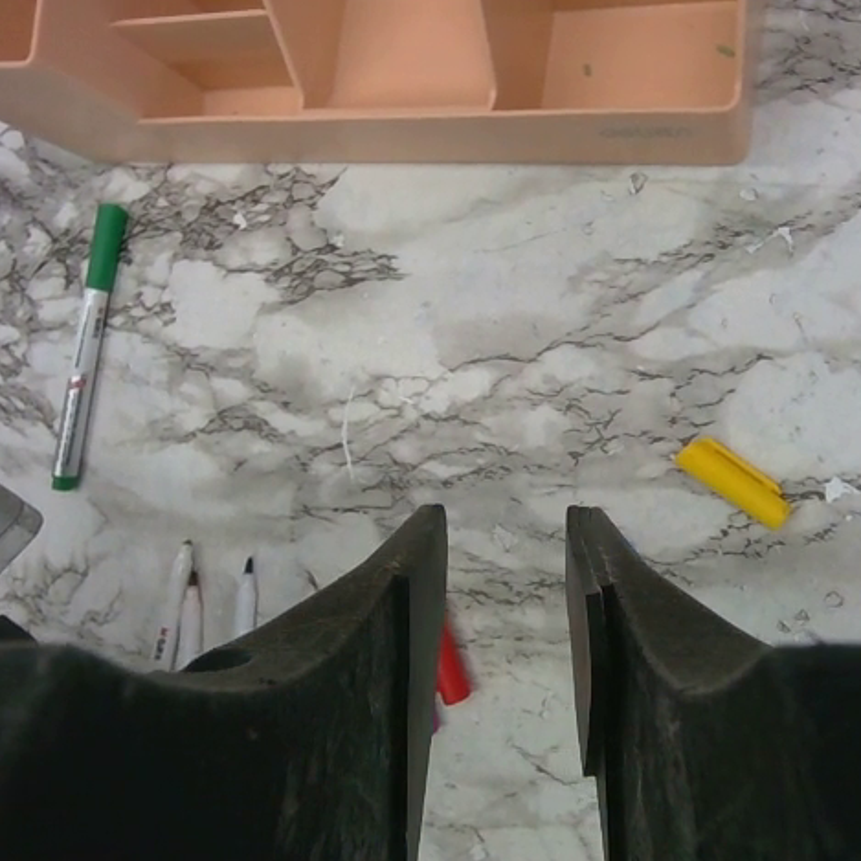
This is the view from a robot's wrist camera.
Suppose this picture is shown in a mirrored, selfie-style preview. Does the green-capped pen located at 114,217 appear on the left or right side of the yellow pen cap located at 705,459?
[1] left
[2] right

2

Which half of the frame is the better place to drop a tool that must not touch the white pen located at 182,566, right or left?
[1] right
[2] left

1

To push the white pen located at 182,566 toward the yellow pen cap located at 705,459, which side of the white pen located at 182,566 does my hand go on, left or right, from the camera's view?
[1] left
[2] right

1

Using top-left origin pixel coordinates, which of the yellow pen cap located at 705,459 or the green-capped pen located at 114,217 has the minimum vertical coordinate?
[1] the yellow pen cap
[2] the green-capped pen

2

